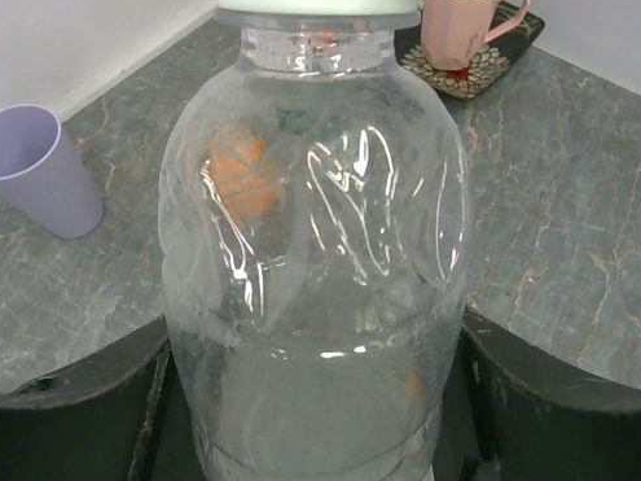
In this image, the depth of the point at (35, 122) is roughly 18.9 inches.
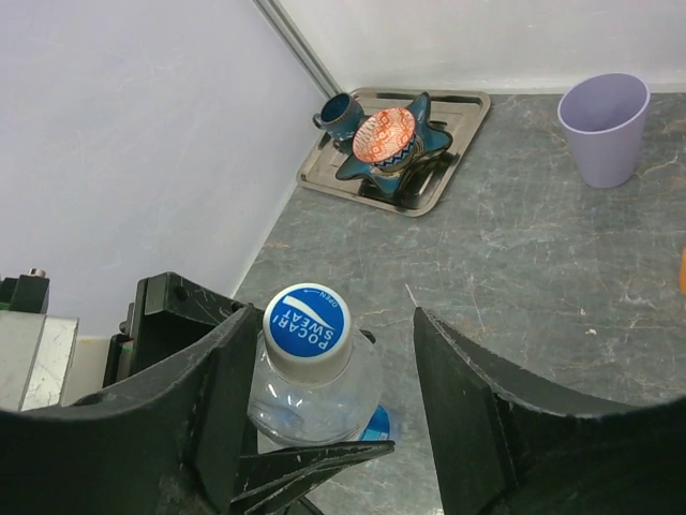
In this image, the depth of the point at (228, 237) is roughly 34.8 inches.
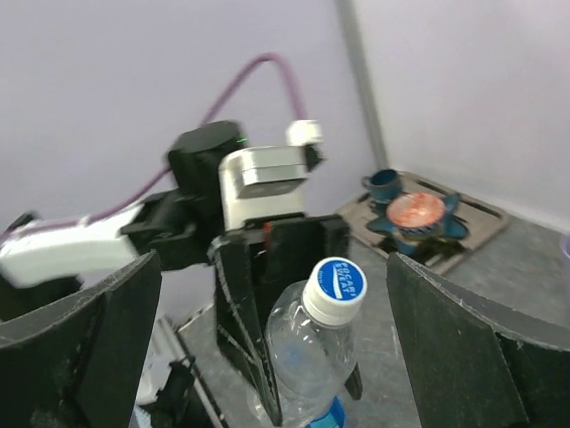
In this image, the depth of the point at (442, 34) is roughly 30.4 inches.
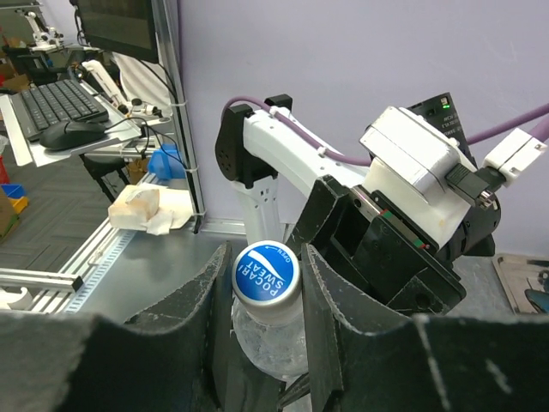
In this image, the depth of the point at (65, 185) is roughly 109.3 inches.
